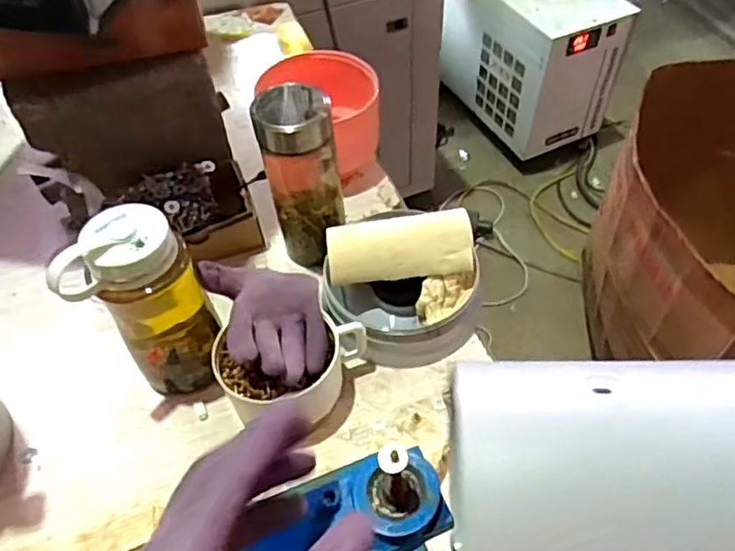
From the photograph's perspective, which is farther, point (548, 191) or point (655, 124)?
point (548, 191)

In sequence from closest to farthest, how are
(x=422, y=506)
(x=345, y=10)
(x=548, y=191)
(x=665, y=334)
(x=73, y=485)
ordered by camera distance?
(x=422, y=506)
(x=73, y=485)
(x=665, y=334)
(x=345, y=10)
(x=548, y=191)

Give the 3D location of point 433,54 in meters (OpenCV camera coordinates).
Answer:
(0.144, -0.479, 1.308)

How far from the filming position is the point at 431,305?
0.599m

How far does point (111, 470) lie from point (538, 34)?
1.332m

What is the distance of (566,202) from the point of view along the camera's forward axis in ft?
5.612

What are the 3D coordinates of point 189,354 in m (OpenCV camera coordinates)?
(-0.171, 0.077, 0.602)

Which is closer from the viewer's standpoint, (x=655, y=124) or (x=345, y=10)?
(x=345, y=10)

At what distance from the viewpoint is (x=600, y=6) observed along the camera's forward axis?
4.873ft

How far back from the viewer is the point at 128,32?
1.939ft

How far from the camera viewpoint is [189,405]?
23.41 inches

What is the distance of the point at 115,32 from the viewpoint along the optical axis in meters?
0.586

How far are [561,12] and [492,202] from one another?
523mm

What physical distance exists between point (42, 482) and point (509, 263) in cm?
120.9

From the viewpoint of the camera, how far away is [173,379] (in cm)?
59.1

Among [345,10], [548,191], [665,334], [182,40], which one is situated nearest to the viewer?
[182,40]

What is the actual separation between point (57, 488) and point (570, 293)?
48.65 inches

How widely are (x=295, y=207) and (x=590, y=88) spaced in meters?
1.275

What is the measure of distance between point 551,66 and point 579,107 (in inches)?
7.88

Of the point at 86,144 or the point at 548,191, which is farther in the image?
the point at 548,191

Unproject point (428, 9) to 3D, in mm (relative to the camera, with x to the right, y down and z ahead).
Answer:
(123, -535, 1211)

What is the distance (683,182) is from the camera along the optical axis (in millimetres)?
1449

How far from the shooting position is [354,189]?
0.796 metres
